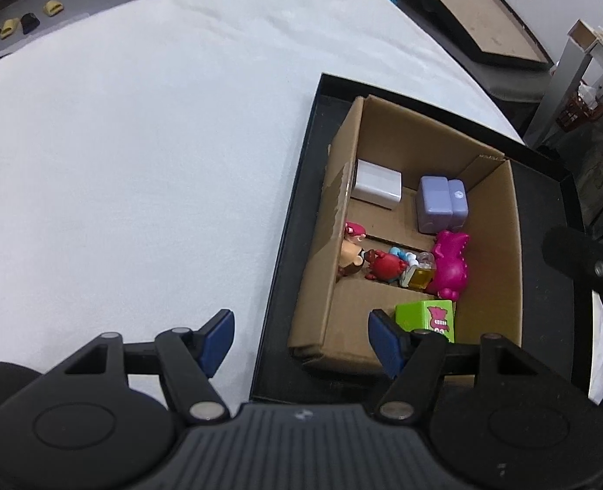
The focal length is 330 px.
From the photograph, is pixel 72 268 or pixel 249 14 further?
pixel 249 14

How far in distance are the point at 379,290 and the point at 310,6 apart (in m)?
0.496

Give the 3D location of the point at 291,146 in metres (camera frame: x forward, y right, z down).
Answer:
(0.328, -0.011, -0.102)

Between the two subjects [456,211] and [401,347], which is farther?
[456,211]

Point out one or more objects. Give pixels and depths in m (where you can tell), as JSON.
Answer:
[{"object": "white block", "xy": [378, 184], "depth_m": 0.286}, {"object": "white cloth", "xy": [132, 166], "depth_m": 0.291}, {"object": "cardboard box", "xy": [498, 253], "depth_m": 0.235}, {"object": "shallow black tray", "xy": [293, 227]}, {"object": "lilac case", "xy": [441, 204], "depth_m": 0.269}]

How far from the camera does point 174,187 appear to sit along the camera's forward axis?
28.9 centimetres

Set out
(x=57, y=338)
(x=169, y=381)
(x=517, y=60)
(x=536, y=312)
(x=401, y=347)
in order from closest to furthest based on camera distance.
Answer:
(x=169, y=381) → (x=401, y=347) → (x=57, y=338) → (x=536, y=312) → (x=517, y=60)

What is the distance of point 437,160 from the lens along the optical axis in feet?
0.896

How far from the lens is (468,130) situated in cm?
35.7

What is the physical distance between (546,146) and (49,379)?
101.6 centimetres

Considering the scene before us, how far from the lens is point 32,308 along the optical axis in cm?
22.1

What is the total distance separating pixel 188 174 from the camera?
0.297 meters

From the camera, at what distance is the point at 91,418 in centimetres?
5.0

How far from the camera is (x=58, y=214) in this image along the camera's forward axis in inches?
10.19

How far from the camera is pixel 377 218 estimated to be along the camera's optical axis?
11.70 inches

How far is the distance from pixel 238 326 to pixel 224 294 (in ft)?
0.094

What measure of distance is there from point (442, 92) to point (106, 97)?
0.463 metres

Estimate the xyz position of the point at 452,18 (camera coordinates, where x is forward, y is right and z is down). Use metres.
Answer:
(0.490, 0.309, -0.460)
